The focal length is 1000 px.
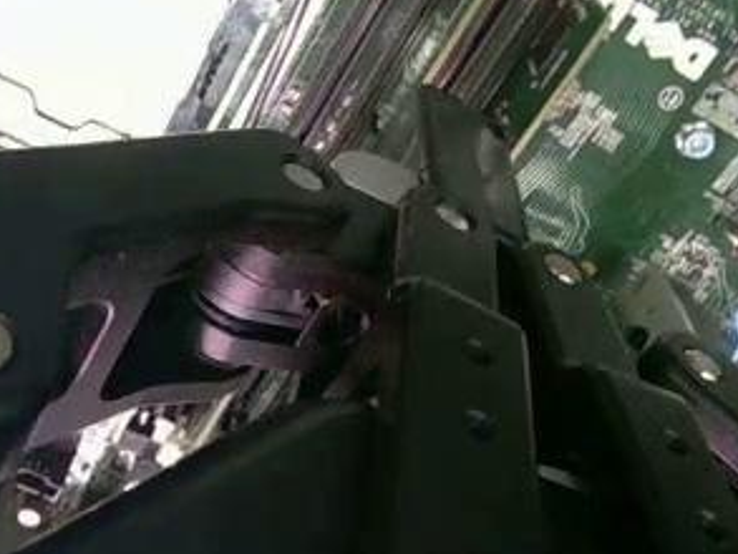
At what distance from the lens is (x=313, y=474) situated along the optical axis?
8.1 cm

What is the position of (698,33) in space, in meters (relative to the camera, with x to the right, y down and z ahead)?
(0.067, -0.049, 0.198)

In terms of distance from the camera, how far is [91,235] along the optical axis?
8.9cm

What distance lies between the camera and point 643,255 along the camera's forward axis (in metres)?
0.227

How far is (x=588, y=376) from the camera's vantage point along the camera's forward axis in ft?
0.348

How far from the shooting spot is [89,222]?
9.0cm

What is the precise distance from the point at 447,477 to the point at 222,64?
139 millimetres

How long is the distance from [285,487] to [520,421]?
0.074 ft

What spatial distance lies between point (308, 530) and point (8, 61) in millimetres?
153

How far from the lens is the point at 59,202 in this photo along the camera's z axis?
0.297ft

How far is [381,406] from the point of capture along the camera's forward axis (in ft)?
0.294

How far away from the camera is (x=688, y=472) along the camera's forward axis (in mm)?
94

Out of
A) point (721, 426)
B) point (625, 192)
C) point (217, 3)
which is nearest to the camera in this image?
point (721, 426)

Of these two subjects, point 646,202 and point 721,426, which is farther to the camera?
point 646,202

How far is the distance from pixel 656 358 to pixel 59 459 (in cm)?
18.2

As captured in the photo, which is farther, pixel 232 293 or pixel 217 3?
pixel 217 3

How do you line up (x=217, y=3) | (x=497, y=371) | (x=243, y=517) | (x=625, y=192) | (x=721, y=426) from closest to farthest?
(x=243, y=517) < (x=497, y=371) < (x=721, y=426) < (x=217, y=3) < (x=625, y=192)

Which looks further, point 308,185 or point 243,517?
point 308,185

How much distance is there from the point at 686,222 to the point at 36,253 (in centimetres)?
17.0

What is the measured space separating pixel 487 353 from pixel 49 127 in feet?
0.461

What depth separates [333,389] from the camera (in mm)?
110

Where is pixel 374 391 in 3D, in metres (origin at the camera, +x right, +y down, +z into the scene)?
(0.000, 0.011, 0.096)

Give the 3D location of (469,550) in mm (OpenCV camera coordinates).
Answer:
(7, 19, 72)
